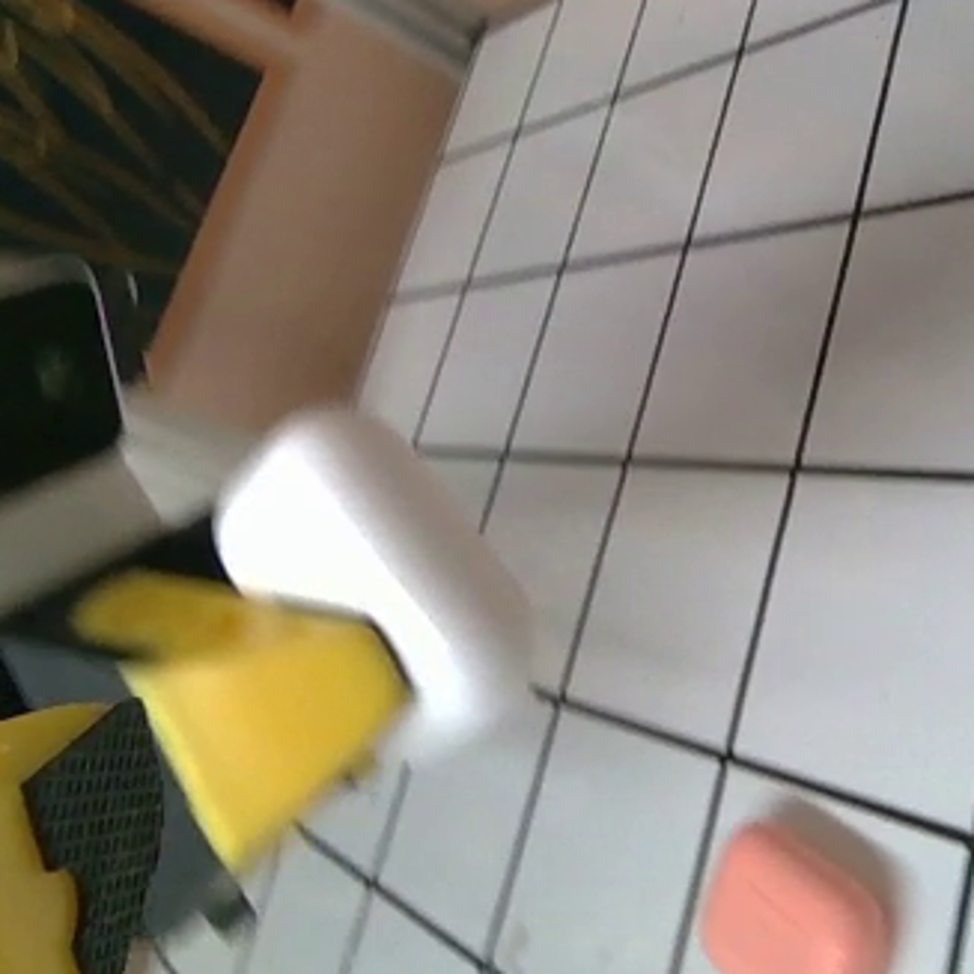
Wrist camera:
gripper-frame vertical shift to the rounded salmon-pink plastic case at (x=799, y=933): Down 9 in
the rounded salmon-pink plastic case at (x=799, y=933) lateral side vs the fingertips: Right
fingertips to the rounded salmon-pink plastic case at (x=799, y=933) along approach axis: 6 in
